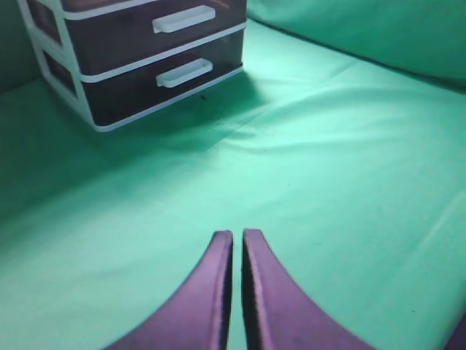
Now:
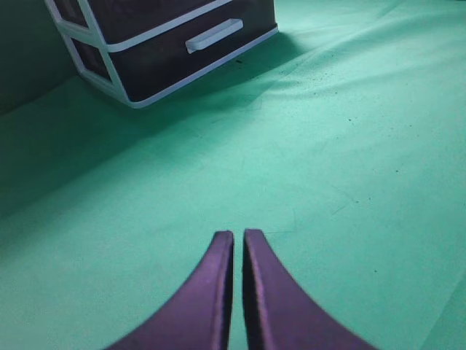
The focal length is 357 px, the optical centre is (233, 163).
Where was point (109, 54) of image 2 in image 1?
[81, 82]
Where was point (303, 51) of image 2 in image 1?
[262, 101]
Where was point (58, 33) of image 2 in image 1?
[26, 33]
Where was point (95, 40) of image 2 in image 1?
[69, 64]
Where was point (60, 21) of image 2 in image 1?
[31, 27]
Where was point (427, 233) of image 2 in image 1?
[329, 306]
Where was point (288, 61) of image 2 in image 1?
[247, 108]
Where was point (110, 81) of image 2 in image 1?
[76, 97]
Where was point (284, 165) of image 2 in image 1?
[229, 222]
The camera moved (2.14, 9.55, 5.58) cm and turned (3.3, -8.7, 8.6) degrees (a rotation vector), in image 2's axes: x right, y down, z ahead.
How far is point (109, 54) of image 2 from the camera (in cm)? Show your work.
Same point in image 1: (81, 82)
Lens distortion: small
With the camera's turn undone = (81, 82) rotated by (-3.3, 8.7, -8.6) degrees = (134, 125)
Parallax in y = 125 - 54 = 71 px
Pixels from centre = 125 - 163 = -38 px
Depth = (focal length * move down - pixels from centre * move ahead) / parallax = (357 * 9.55 - (-38) * 5.58) / 71 = (3409.35 - (-212.04)) / 71 = 3621.39 / 71 = 51.0 cm
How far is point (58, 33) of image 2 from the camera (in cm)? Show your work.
Same point in image 1: (26, 33)
Lens distortion: small
With the camera's turn undone = (26, 33) rotated by (-3.3, 8.7, -8.6) degrees = (82, 90)
Parallax in y = 90 - 33 = 57 px
Pixels from centre = 90 - 163 = -73 px
Depth = (focal length * move down - pixels from centre * move ahead) / parallax = (357 * 9.55 - (-73) * 5.58) / 57 = (3409.35 - (-407.34)) / 57 = 3816.69 / 57 = 67.0 cm
